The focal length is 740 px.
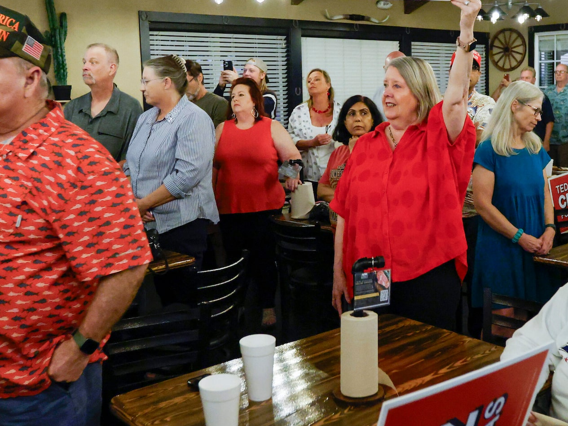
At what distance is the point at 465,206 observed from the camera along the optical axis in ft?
14.0

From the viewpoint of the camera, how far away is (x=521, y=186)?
3.35 metres

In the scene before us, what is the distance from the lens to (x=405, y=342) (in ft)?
7.18

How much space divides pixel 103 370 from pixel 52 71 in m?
6.05

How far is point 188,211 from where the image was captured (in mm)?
3898

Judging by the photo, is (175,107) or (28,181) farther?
(175,107)

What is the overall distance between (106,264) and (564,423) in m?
1.11

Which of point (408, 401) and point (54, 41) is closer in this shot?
point (408, 401)

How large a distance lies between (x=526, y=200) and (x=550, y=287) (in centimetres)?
43

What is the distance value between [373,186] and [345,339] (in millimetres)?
1028

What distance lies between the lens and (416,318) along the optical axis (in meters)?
2.66

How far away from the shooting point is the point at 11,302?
178 centimetres

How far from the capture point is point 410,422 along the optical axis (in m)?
1.12

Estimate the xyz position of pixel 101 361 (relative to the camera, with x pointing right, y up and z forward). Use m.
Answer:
(-0.47, -0.39, 1.99)

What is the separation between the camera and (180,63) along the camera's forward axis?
414cm

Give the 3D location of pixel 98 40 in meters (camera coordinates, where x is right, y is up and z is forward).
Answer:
(-1.87, 1.76, 8.05)

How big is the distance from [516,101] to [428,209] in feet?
3.42

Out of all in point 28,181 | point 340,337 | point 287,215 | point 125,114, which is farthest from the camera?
point 287,215

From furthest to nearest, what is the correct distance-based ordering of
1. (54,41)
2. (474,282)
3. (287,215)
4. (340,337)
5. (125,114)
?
(54,41) → (287,215) → (125,114) → (474,282) → (340,337)

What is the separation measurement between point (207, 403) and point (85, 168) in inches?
24.7

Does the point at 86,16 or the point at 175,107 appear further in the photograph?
the point at 86,16

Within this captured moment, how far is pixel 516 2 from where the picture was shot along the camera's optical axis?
11.0 meters

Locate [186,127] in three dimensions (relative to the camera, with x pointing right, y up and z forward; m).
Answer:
(-0.47, 0.42, 3.77)
